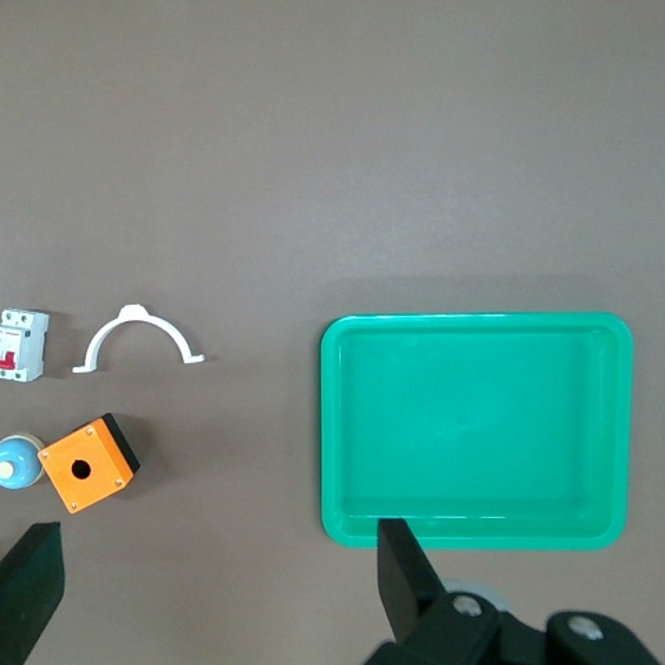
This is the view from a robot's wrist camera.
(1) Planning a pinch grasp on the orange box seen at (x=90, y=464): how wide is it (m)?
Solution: 0.086
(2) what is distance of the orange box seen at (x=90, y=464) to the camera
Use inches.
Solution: 22.7
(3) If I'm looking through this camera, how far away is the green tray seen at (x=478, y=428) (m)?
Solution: 0.614
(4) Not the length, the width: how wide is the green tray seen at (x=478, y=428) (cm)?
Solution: 33.2
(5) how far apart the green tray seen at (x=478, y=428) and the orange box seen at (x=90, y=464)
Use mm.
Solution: 437
